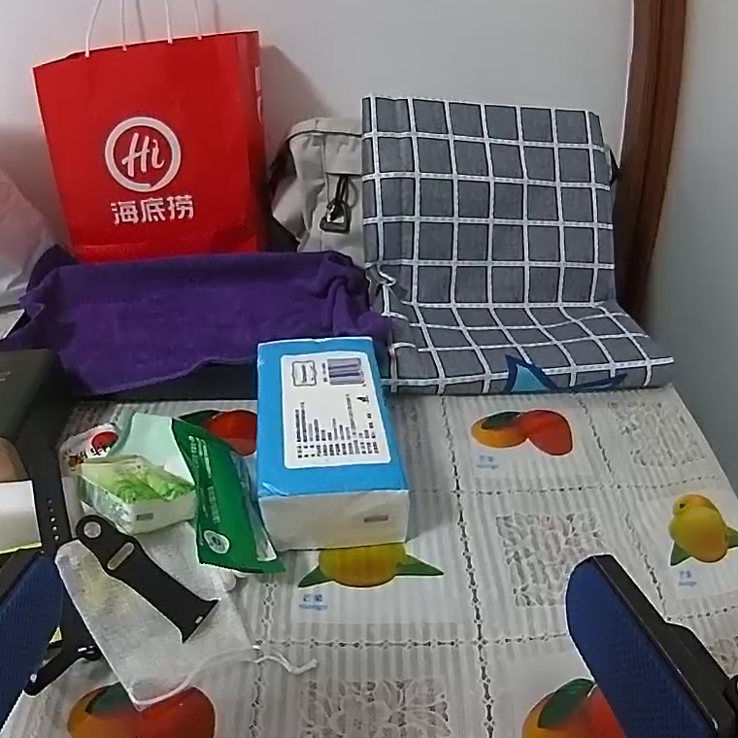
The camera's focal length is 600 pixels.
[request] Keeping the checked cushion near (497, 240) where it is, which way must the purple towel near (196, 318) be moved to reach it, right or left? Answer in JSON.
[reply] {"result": "right"}
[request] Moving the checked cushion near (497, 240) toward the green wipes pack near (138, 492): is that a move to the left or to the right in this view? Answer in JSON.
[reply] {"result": "left"}
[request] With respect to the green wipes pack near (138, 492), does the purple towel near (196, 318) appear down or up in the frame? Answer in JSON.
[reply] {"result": "up"}
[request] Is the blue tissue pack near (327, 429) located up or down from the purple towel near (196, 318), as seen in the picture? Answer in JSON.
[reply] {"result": "down"}
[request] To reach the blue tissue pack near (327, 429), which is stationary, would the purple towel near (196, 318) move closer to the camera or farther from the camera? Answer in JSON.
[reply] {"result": "closer"}
